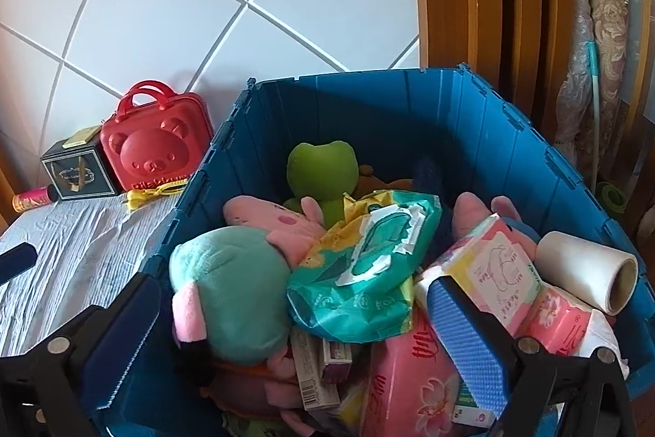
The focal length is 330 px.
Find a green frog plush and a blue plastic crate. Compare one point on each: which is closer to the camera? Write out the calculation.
Green frog plush: at (323, 170), depth ~ 52.5 cm
Blue plastic crate: at (476, 122), depth ~ 45.4 cm
Compare the depths: 45.4 < 52.5
Closer: blue plastic crate
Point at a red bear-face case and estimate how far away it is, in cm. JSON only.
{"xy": [160, 138], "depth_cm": 76.0}
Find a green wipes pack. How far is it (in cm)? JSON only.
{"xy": [365, 270], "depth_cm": 20.1}
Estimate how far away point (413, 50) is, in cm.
81.0
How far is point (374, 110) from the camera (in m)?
0.580
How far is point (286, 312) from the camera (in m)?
0.216
